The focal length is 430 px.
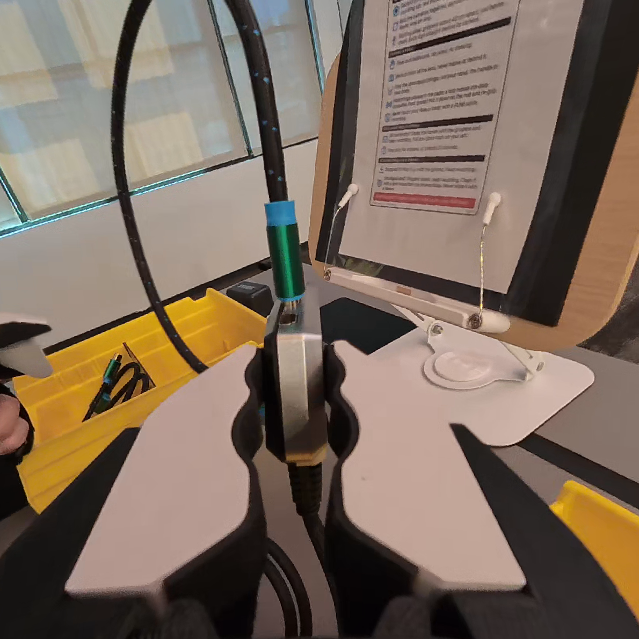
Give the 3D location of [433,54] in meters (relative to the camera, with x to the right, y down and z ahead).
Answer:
(0.089, -0.205, 0.379)

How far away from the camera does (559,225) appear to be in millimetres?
303

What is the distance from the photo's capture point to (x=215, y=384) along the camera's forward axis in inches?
4.13

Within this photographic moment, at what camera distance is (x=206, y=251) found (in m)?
3.17

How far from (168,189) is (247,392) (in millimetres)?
3125

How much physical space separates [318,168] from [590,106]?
0.947ft

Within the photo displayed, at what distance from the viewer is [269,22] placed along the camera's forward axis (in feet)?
10.43

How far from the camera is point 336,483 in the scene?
0.08 m

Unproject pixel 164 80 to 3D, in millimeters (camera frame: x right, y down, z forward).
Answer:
(-974, -1441, 2855)

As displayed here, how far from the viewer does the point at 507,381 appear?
47.4cm

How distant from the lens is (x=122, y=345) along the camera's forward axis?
582 mm

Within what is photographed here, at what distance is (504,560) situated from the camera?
0.210 feet

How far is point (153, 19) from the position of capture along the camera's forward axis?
2.76 m

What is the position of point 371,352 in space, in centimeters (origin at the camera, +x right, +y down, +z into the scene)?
(6.9, 5.1, 58.9)

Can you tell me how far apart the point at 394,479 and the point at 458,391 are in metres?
0.42
